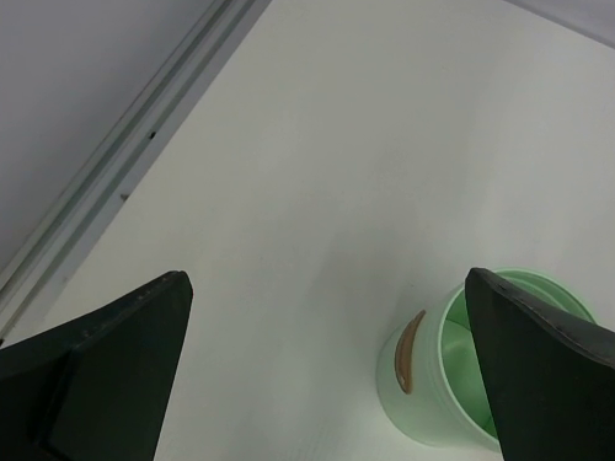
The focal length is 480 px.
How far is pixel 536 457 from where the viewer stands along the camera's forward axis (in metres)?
0.098

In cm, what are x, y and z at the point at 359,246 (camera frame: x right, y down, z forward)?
(4.9, 1.5, 44.5)

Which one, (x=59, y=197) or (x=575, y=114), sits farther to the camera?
(x=575, y=114)

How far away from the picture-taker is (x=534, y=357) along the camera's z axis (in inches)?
3.89

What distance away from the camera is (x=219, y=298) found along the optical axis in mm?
417

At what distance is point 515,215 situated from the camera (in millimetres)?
471

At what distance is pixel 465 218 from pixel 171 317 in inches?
15.11

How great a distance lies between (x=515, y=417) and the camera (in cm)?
10.9

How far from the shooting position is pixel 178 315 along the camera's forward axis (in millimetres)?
141

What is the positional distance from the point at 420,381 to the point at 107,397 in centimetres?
23.4

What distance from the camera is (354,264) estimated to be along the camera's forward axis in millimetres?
438

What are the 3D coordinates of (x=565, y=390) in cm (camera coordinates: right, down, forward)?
(4.7, 2.9, 8.6)

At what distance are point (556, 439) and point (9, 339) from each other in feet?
1.440

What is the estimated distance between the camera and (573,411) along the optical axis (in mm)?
82

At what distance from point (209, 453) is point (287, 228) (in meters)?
0.196

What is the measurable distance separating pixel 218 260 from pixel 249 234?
3.6 centimetres

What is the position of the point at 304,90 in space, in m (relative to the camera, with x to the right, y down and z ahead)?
(-0.003, -0.148, 0.505)

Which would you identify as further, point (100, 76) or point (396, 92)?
point (396, 92)

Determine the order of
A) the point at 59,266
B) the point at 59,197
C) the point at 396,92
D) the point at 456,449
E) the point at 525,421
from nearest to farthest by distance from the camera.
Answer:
the point at 525,421
the point at 456,449
the point at 59,266
the point at 59,197
the point at 396,92

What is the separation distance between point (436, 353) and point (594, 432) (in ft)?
0.649

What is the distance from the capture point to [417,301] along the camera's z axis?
1.409ft

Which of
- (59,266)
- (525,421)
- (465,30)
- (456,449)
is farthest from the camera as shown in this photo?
(465,30)
